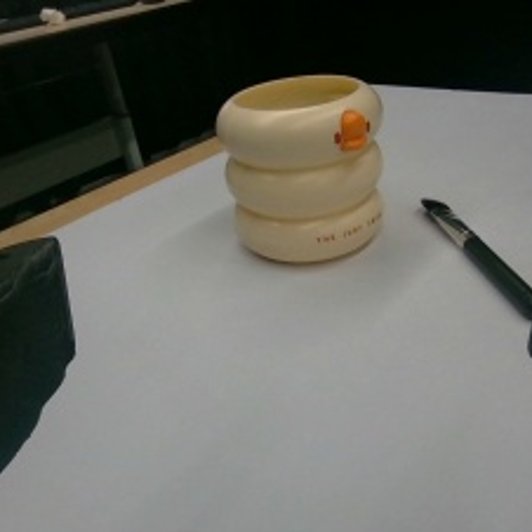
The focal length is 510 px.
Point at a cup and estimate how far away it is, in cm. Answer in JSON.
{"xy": [297, 123], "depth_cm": 28.1}
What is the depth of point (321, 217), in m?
0.311
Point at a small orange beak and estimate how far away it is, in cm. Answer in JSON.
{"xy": [354, 128], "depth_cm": 28.0}
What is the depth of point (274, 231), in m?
0.321
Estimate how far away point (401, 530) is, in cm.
17.7
